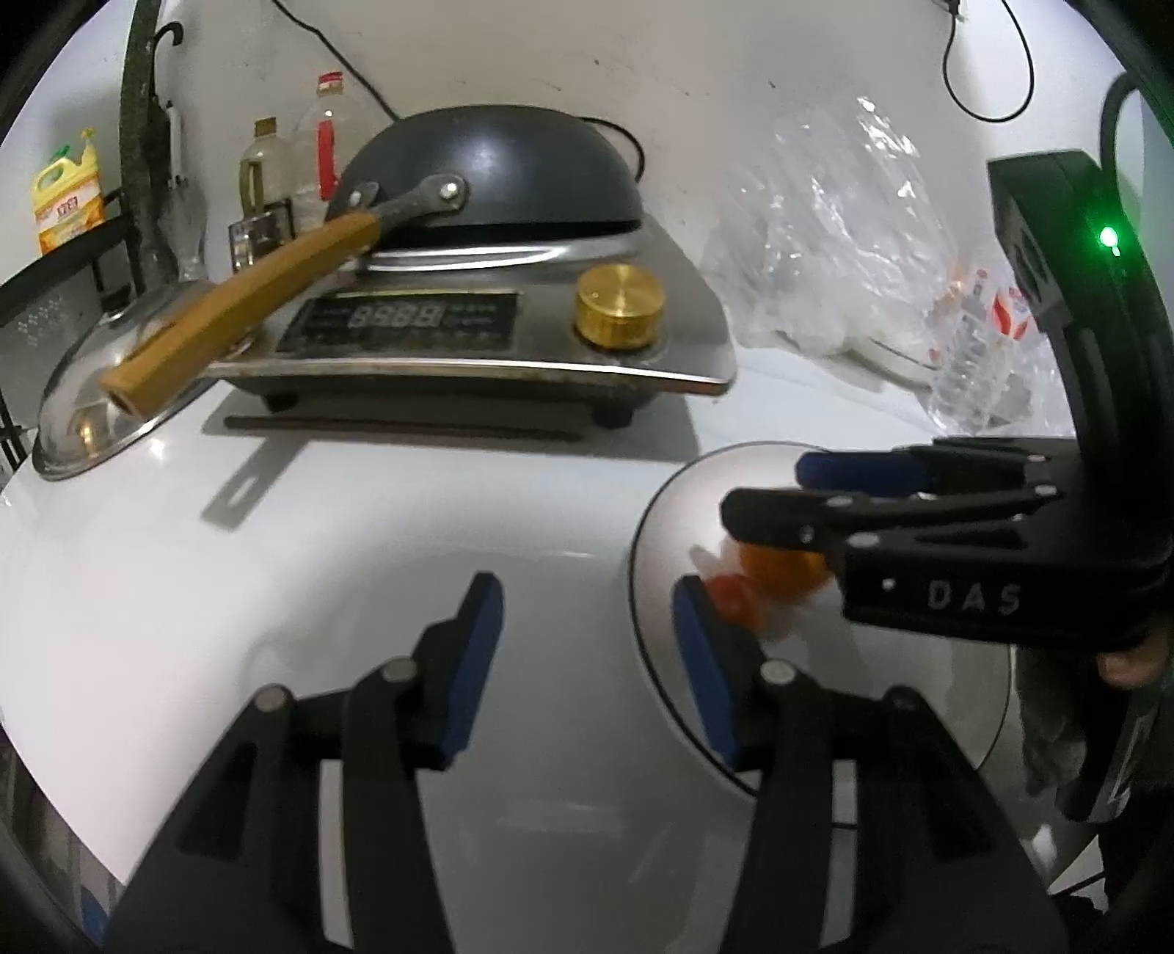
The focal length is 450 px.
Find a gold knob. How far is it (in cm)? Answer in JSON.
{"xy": [620, 304], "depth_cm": 17.5}
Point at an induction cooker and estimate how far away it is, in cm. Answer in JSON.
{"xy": [470, 346], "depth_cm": 19.0}
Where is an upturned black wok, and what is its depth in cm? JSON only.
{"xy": [491, 172], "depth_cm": 25.4}
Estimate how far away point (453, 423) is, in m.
0.246
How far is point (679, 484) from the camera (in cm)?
18.2
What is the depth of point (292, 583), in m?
0.162
